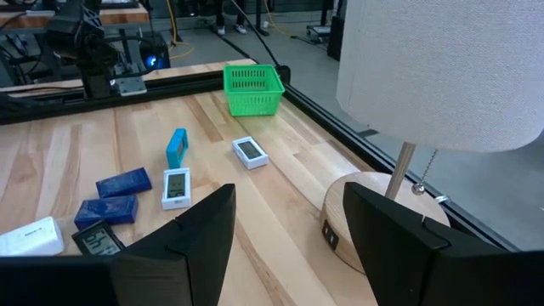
1. Which way, left or right, should the view swing so the shot moves off the blue charger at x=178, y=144 and onto the white block at x=35, y=240?
left
2. If the blue charger and the white block at x=35, y=240 swapped places, would the blue charger end up farther from the camera than it is now?
no
3. Turn the picture upside down. Is the white block at x=35, y=240 now to the left or right of the blue charger?
right
4. Flicking between left and right images of a stereo camera here, which would appear to jump more: the white block at x=35, y=240 or the blue charger?
the white block
